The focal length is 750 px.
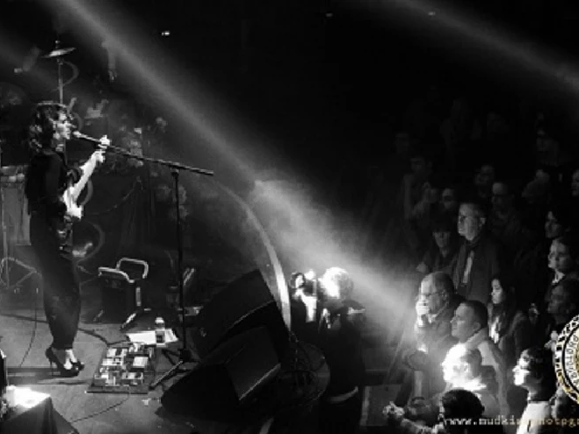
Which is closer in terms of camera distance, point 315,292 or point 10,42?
point 315,292

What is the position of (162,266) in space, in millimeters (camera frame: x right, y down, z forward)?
(-1564, 614, 9369)

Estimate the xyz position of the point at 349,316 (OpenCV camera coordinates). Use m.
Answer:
(0.50, 0.83, 6.23)

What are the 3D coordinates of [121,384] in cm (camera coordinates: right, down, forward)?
(-149, 149, 673)

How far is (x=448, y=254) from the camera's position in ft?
24.5

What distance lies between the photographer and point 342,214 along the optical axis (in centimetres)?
1002

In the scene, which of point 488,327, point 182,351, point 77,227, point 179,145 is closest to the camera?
point 488,327

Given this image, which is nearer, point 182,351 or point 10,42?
point 182,351

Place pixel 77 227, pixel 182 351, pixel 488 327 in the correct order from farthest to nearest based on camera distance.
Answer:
pixel 77 227, pixel 182 351, pixel 488 327

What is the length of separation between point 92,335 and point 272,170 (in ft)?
14.4

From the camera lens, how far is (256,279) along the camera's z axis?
7.27m

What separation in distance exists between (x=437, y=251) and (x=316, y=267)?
6.23ft

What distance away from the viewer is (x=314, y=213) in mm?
10174

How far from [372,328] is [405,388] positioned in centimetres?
171

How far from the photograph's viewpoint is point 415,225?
8307mm

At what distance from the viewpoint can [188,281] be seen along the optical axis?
28.2ft

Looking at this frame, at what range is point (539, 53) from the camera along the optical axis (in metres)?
10.2

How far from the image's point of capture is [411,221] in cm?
836

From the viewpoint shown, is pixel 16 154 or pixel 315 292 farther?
pixel 16 154

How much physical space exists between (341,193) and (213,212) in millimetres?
1803

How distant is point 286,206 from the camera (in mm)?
10419

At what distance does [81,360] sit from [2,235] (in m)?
2.87

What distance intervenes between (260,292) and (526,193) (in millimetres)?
2737
